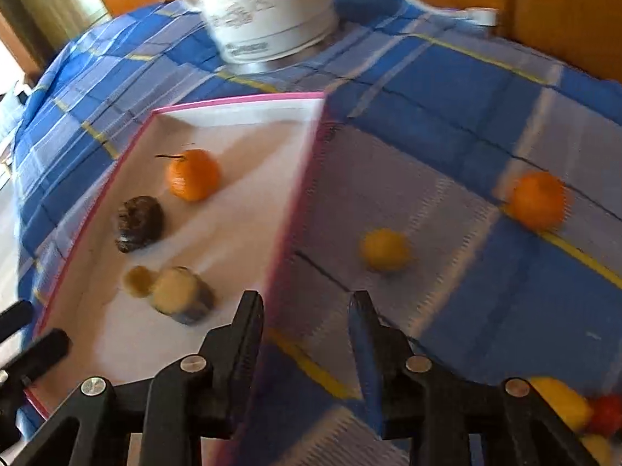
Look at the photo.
Prompt: In the camera's view, which way would the tangerine at x=538, y=199 need to slide to line up with the yellow fruit at x=383, y=246: right or left?
Response: left

Prompt: After the wrist spins the camera half a turn around its viewing axis, where would the dark brown wrinkled fruit at x=140, y=216 be relative to the yellow fruit at x=383, y=246: left or right?
Response: right

Prompt: Would turning the camera left swing it away from or toward the tangerine at x=538, y=199?
Response: away from

